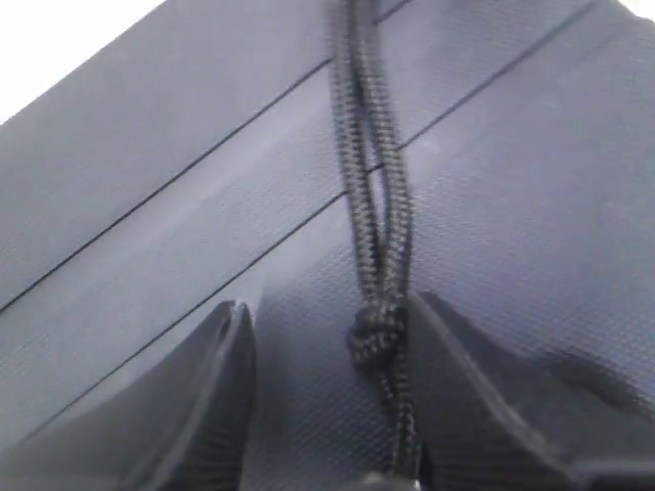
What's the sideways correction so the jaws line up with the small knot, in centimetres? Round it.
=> 1 centimeter right or so.
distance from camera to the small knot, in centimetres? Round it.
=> The small knot sits about 12 centimeters away.
